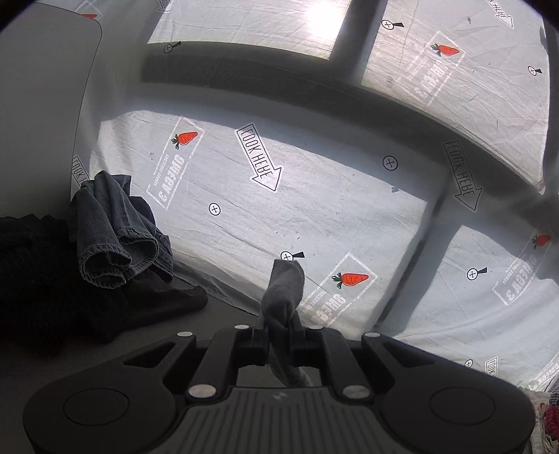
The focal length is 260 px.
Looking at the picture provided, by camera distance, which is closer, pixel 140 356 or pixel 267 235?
pixel 140 356

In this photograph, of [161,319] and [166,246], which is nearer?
[161,319]

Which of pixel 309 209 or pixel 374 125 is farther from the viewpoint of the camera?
pixel 309 209

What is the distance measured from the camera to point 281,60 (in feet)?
1.349

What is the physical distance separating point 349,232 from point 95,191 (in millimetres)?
527

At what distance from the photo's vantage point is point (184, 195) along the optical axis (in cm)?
56.4

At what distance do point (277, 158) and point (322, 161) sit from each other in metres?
0.087

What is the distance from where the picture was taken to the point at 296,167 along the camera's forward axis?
0.477 meters

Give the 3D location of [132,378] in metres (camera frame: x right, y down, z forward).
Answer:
(-0.042, 0.035, 0.060)

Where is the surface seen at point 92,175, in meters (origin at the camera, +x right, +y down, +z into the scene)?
(-0.479, -0.206, 0.525)

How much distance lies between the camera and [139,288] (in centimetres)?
44.0

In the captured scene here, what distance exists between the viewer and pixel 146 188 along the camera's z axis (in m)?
0.582

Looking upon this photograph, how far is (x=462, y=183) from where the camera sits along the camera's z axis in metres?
0.395

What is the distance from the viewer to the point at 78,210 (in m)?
0.371

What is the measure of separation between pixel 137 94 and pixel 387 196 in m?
0.632

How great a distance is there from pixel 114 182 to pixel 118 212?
11.4cm

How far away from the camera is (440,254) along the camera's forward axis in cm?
44.7

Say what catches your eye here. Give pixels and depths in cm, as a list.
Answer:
- white printed sheet (280, 195): 50.7 cm
